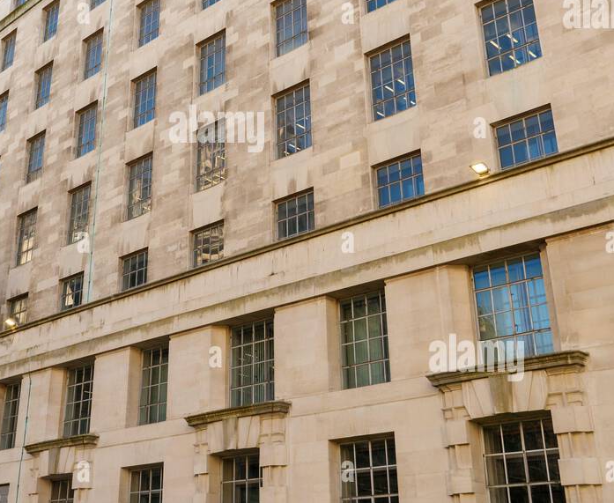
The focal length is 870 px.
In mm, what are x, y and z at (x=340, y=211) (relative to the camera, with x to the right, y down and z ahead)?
(969, -1189, 25977)

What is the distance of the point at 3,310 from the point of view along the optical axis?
1457 inches

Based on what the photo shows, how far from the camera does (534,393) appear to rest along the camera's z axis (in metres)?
20.3

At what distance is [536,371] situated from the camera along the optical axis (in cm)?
2029

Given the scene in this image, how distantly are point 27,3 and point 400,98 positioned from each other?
26626 millimetres

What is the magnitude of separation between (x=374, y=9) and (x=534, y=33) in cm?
591

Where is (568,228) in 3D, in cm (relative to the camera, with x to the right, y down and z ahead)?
(601, -57, 2093)

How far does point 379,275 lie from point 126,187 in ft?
45.0

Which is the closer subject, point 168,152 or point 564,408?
point 564,408

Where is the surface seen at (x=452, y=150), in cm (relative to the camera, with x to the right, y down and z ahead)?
(392, -277, 2399)

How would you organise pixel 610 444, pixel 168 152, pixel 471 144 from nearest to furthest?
pixel 610 444
pixel 471 144
pixel 168 152

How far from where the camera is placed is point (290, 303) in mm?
25695

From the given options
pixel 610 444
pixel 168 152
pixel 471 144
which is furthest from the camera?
pixel 168 152

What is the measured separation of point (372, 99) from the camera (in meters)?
26.7

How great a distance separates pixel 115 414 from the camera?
1165 inches

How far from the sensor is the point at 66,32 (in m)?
40.4

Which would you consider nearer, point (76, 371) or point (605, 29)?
point (605, 29)

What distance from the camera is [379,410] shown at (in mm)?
22857

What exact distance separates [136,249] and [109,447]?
717 cm

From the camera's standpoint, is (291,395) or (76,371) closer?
(291,395)

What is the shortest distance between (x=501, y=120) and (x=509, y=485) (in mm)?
9126

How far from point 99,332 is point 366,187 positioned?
11.8m

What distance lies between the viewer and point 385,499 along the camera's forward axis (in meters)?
22.8
